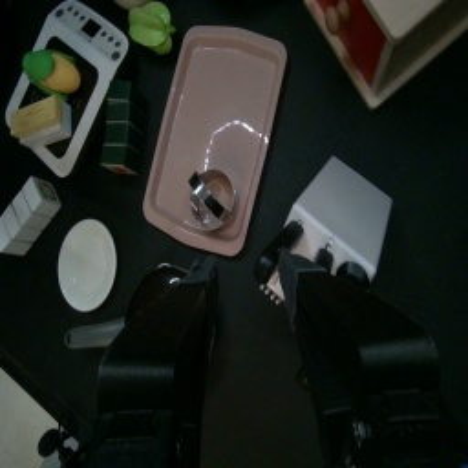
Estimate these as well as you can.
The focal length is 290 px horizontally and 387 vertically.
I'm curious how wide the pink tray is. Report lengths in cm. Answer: 14.7 centimetres.
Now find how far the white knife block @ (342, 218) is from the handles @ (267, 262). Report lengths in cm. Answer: 8.7 centimetres.
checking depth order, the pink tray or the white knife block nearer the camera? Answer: The white knife block.
